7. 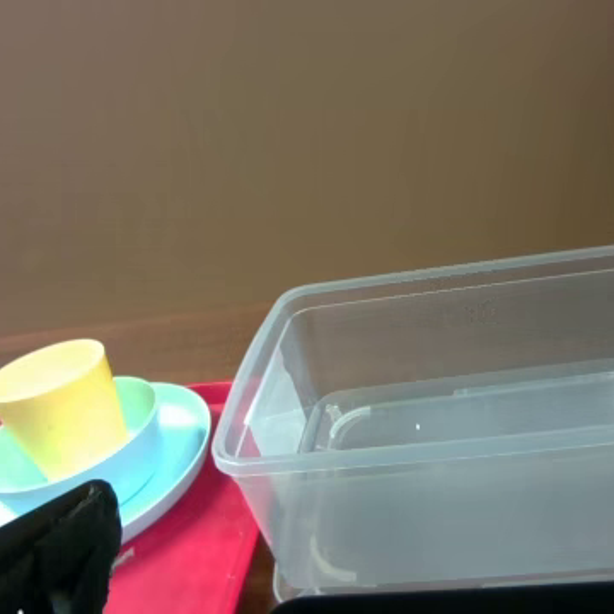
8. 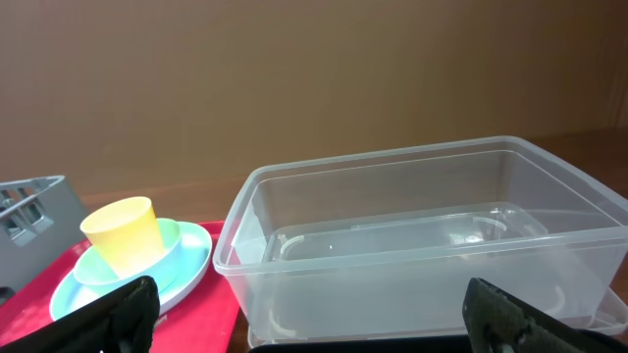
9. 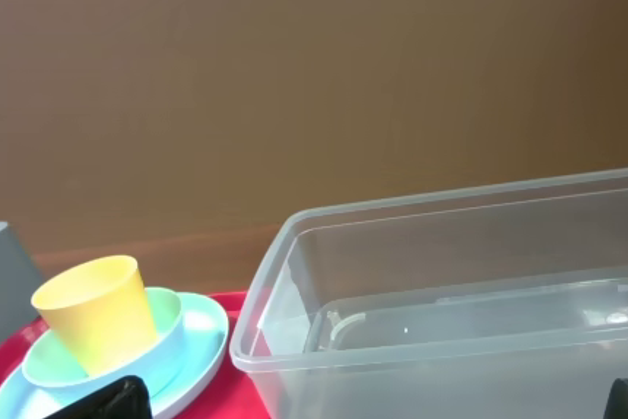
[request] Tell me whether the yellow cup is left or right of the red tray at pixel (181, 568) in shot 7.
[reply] left
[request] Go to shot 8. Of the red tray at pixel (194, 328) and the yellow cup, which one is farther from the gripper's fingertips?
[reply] the yellow cup
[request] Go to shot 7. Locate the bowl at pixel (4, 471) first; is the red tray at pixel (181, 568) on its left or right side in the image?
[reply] right
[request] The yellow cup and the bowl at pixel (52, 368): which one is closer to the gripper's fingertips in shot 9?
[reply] the yellow cup
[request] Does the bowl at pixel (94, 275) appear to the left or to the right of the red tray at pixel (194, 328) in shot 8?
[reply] left
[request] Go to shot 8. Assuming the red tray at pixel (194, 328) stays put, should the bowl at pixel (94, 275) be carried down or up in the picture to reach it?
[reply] down
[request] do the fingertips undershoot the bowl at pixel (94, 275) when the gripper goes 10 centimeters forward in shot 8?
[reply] yes
